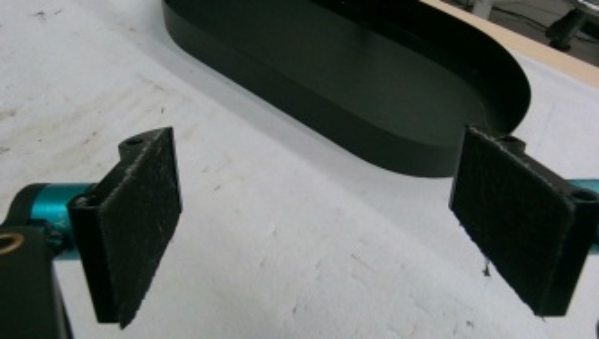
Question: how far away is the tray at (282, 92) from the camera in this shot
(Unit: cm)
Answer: approx. 25.3 cm

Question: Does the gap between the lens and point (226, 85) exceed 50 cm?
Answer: no

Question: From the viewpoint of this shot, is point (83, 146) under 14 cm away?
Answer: no

